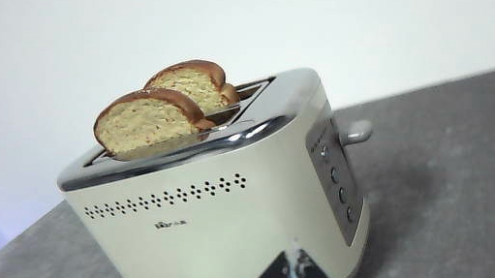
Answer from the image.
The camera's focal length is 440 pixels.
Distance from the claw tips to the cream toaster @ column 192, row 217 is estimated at 23.4 centimeters.
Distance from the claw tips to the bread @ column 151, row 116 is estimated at 25.7 centimeters.
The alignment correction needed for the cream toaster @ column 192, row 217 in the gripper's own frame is 8.1 centimeters to the left and 8.5 centimeters down.
